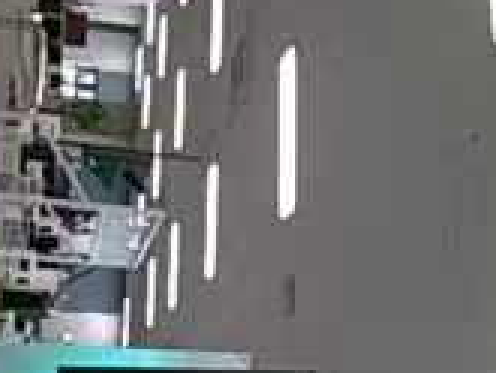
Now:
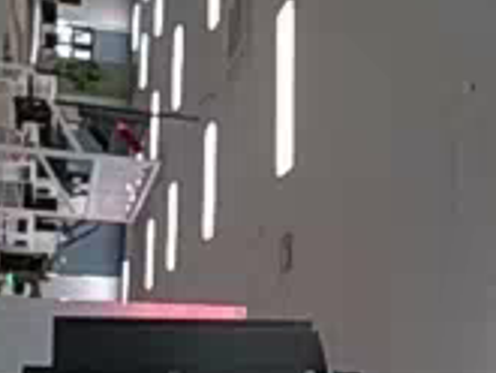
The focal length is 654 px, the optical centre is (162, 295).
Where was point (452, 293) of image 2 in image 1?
[456, 340]
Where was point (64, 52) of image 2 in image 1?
[69, 92]
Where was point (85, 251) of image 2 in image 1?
[86, 286]
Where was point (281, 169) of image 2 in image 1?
[283, 212]
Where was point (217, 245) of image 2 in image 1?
[219, 284]
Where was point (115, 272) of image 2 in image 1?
[116, 308]
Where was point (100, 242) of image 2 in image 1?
[101, 278]
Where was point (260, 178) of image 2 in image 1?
[262, 221]
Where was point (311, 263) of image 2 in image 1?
[313, 306]
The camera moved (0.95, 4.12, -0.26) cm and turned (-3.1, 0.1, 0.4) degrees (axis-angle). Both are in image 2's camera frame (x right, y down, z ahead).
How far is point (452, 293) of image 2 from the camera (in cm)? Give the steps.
In image 1: (456, 340)
Lens distortion: small
Without the rotation = (456, 340) rotated by (3.1, -0.1, -0.4) degrees = (454, 302)
Shift in y = 302 − 293 = 9 px, too small to triangulate
Estimated depth ≈ 260.7 cm
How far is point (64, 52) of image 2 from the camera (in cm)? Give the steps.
In image 1: (69, 92)
Lens distortion: small
Without the rotation = (69, 92) rotated by (3.1, -0.1, -0.4) degrees = (65, 53)
Shift in x = 65 − 64 = 1 px, too small to triangulate
Estimated depth ≈ 607.5 cm
